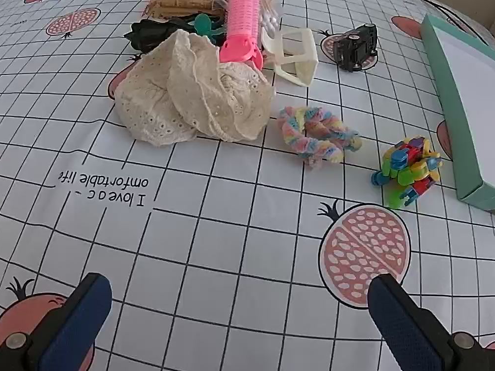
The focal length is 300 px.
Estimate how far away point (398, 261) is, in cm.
16.9
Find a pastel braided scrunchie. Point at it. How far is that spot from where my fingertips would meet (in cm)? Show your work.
Where the fingertips would meet: at (237, 268), depth ~ 13.1 cm
Pastel braided scrunchie: at (314, 133), depth ~ 18.8 cm
Forward = object depth - fingertip depth = 18.8 - 13.1 = 5.7 cm
Right of the fingertips ~ 4.9 cm
Down from the fingertips ~ -7.0 cm
Straight-line distance = sqrt(forward**2 + right**2 + down**2) = sqrt(5.7**2 + 4.9**2 + (-7.0)**2) = 10.3 cm
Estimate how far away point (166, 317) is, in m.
0.15
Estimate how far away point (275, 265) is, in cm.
16.5
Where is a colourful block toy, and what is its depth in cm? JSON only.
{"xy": [410, 165], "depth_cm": 16.9}
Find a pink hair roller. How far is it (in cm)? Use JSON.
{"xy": [240, 47], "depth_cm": 20.6}
